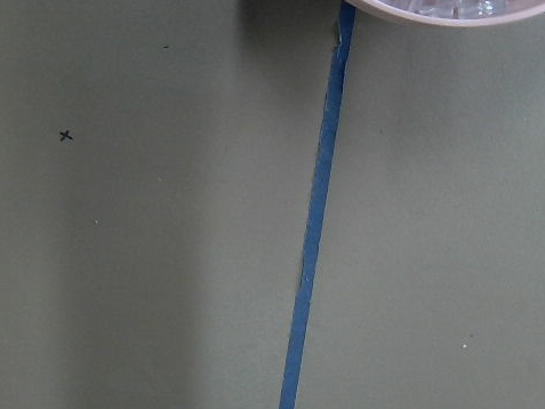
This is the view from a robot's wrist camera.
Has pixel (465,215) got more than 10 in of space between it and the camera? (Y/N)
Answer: Y.
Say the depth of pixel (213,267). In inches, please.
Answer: ~13.7 in.
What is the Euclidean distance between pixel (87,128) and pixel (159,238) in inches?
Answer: ~3.3 in.
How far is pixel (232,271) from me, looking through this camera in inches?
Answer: ~13.7 in.
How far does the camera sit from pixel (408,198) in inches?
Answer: ~13.5 in.
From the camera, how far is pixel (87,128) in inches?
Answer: ~13.3 in.
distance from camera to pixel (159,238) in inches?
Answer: ~13.6 in.
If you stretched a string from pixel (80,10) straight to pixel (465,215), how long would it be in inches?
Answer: ~10.9 in.
